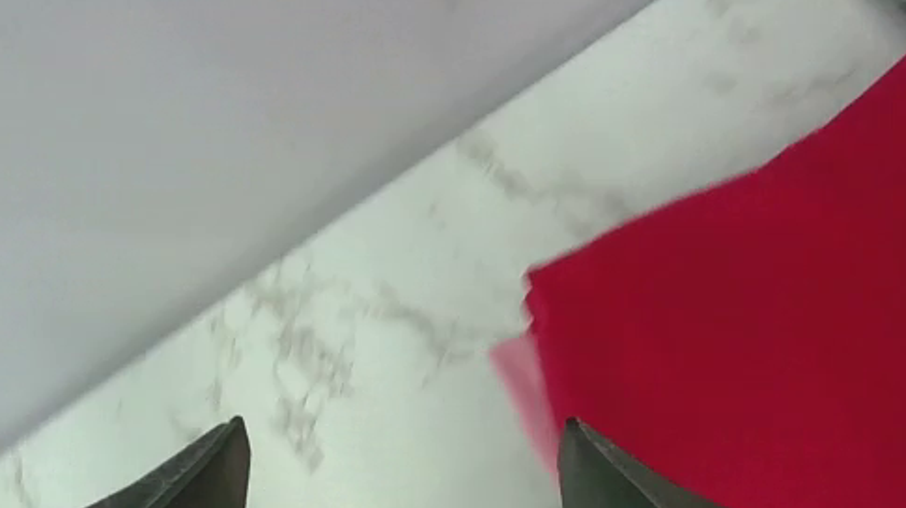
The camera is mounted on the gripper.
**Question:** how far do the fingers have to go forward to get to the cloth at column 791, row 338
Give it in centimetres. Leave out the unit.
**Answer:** 8.5

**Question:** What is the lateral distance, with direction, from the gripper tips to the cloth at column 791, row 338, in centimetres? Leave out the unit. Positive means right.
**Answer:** 13.7

